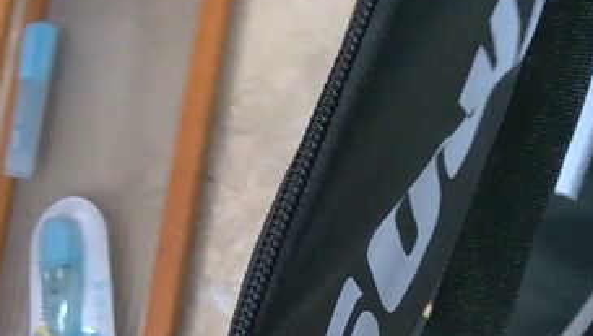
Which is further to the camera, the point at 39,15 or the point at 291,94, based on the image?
the point at 39,15

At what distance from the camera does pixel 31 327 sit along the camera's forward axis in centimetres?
49.4

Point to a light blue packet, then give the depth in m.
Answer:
[77, 323], 0.473 m

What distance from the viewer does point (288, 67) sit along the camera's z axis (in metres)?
0.470

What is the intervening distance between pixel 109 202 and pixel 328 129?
0.380 meters

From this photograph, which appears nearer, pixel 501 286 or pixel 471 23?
pixel 471 23

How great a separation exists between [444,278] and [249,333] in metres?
0.095

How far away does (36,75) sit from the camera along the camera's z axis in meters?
0.531

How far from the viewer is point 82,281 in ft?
1.568

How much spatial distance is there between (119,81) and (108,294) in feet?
0.508

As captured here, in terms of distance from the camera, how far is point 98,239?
483 mm

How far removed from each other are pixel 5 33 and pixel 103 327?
20.3 cm

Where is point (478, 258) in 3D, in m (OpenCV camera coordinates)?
(0.054, 0.027, 0.207)

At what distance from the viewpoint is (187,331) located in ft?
1.511

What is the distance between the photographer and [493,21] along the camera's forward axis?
0.183m

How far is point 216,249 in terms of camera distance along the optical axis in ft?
1.528

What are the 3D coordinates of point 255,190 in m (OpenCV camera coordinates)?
(-0.027, 0.016, 0.461)

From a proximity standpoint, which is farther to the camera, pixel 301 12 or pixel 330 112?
pixel 301 12
